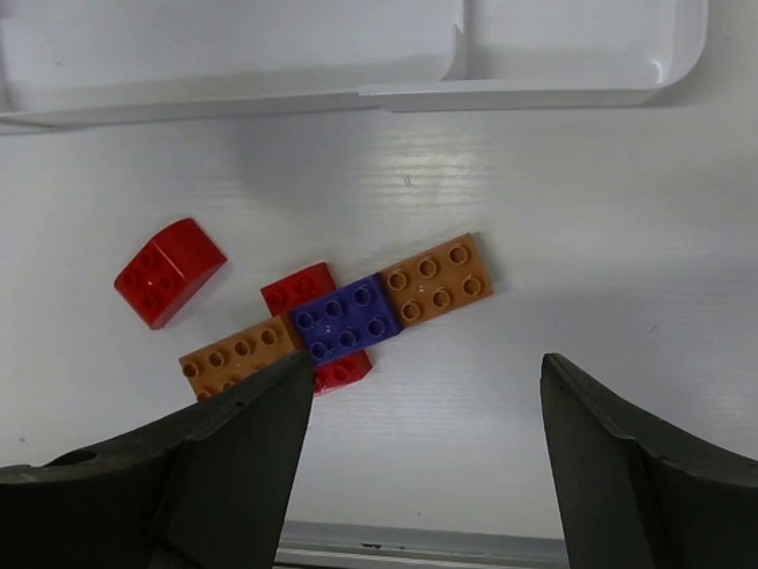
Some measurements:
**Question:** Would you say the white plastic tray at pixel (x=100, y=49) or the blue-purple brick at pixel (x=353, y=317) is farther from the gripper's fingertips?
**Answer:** white plastic tray

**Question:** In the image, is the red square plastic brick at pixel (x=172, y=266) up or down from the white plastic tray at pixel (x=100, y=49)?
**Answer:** down

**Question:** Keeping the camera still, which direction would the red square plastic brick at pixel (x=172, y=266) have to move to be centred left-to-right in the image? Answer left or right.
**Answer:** right

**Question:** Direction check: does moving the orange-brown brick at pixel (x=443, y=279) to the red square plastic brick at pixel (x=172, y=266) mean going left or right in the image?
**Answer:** left

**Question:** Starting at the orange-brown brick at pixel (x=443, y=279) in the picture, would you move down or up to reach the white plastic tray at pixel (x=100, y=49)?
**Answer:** up

